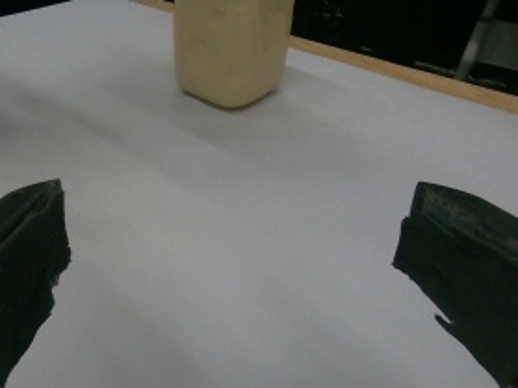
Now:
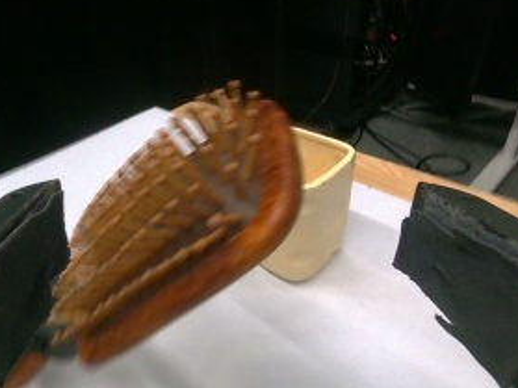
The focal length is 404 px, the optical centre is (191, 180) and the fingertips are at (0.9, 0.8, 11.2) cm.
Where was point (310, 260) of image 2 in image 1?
[248, 80]
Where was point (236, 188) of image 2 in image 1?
out of view
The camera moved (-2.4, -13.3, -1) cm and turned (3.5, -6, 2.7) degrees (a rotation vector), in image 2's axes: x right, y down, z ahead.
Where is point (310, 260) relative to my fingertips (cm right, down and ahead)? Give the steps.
Match in image 1: (248, 80)
Lens distortion: small
Corrected for the turn = (248, 80) rotated by (-3.5, 6, -2.7) degrees = (287, 101)
Disparity in y = 101 - 260 = -159 px
Pixels from centre = 101 - 180 = -79 px
Depth = (focal length * move down - pixels from centre * move ahead) / disparity = (404 * (-13.3) - (-79) * (-1)) / (-159) = (-5373.2 - 79) / (-159) = -5452.2 / (-159) = 34.3 cm
Right of the camera = (x - centre x) * depth / focal length = (310 - 191) * 34.3 / 404 = 10.1 cm
Down from the camera = (y - centre y) * depth / focal length = (260 - 180) * 34.3 / 404 = 6.8 cm
From the fingertips = (right, down, depth) - fingertips = (10.1, 6.8, 34.3) - (0.9, 0.8, 11.2) = (9.2, 6.0, 23.1) cm
If I closed now, would that point be between the fingertips? no
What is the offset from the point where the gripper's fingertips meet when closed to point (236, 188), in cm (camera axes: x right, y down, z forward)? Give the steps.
Match in image 1: out of view, so can't triangulate
Depth ≈ 14.1 cm
Right of the camera = (x - centre x) * depth / focal length = (236 - 191) * 14.1 / 404 = 1.6 cm
Down from the camera = (y - centre y) * depth / focal length = (188 - 180) * 14.1 / 404 = 0.3 cm
From the fingertips = (right, down, depth) - fingertips = (1.6, 0.3, 14.1) - (0.9, 0.8, 11.2) = (0.7, -0.5, 2.9) cm
If I closed now, would that point be between the fingertips? no
